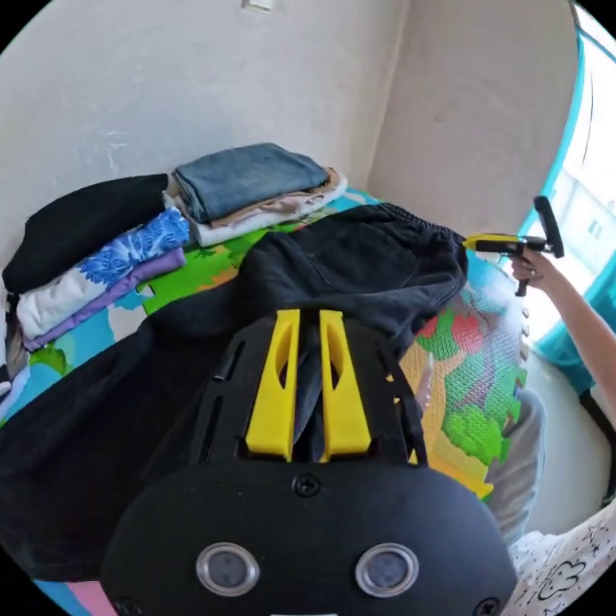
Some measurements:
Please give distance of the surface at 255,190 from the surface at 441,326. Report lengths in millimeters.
Around 580 millimeters, point to point.
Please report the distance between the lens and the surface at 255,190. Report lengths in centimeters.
Depth: 56.0 centimeters.
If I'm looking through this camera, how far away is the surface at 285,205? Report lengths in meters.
It's roughly 0.615 meters from the lens.
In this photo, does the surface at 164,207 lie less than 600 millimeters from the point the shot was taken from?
yes
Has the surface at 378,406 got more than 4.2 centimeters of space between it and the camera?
yes
